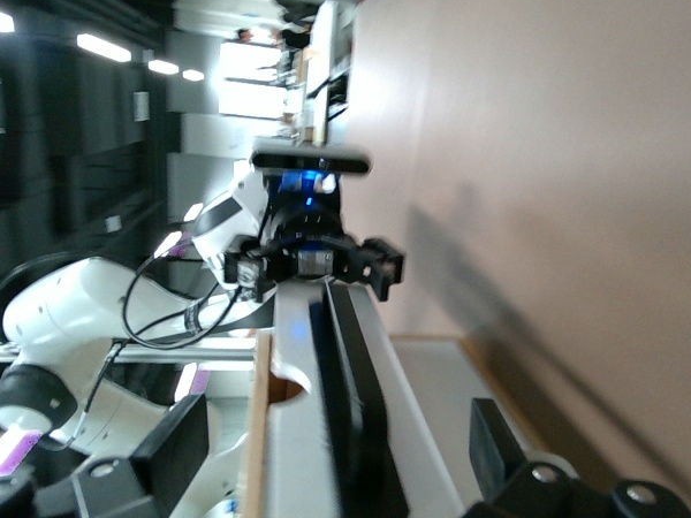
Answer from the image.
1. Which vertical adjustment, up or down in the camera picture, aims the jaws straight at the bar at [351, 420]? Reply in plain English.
Go down.
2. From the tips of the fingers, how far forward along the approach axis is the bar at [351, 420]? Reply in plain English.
0.8 inches from the fingertips.
